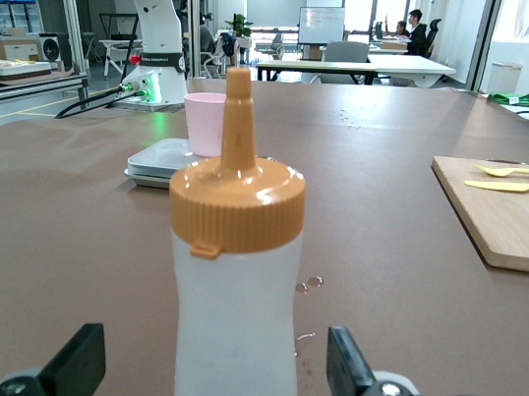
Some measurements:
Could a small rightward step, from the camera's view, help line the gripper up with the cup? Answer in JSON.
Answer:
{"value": "no"}
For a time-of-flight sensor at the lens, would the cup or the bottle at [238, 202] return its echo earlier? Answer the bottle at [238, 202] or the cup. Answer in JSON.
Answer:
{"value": "the bottle"}
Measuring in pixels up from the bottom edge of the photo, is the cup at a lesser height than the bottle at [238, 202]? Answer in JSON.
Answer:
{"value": "no"}
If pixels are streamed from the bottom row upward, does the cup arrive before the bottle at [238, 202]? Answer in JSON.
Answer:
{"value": "no"}
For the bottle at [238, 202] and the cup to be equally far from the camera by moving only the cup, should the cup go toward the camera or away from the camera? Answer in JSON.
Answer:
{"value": "toward the camera"}
